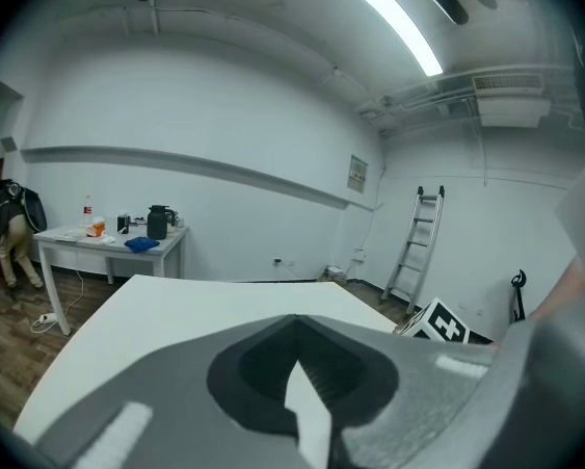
Seen from the camera, of the surface at (380, 155) and the surface at (276, 150) the further one is the surface at (380, 155).
The segment joining the surface at (276, 150) and the ladder located at (417, 242) has a length of 225 cm.
In this photo, of the surface at (374, 163) and the ladder located at (417, 242), the more distant one is the surface at (374, 163).
The camera depth at the surface at (435, 248) is 170 cm.
